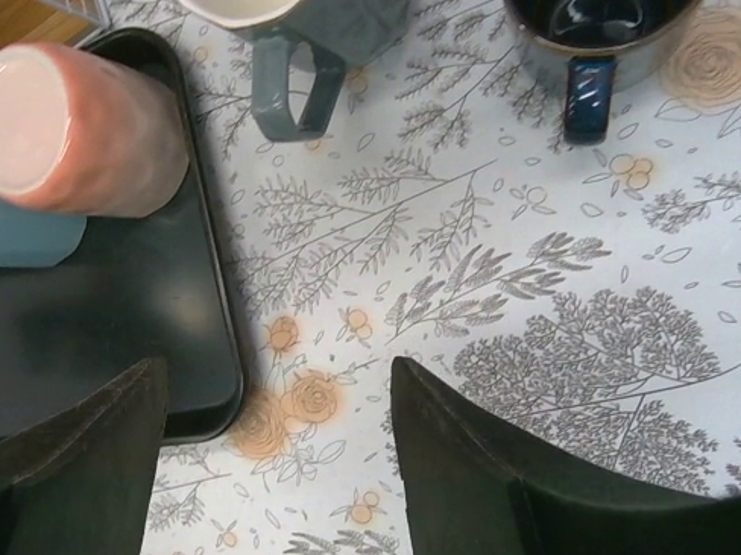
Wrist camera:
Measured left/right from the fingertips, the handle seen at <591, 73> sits 10.4 centimetres to the right.
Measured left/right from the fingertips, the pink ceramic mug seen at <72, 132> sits 9.8 centimetres to the left.
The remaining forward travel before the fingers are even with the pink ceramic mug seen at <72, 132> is 15.3 centimetres.
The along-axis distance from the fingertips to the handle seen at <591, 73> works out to 10.2 centimetres.
